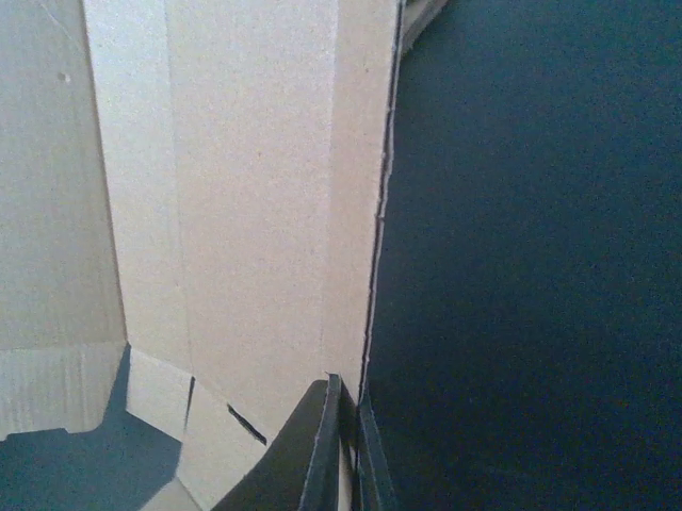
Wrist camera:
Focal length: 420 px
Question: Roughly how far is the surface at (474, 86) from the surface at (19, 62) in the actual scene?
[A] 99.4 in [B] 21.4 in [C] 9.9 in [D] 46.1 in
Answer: C

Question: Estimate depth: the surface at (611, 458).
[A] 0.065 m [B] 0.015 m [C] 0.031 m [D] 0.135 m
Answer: D

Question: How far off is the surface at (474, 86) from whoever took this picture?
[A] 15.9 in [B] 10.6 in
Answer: B

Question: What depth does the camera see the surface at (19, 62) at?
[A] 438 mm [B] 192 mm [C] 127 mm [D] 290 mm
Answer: B

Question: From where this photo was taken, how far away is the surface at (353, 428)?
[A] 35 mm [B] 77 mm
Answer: B

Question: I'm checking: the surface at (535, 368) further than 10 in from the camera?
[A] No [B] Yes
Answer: A

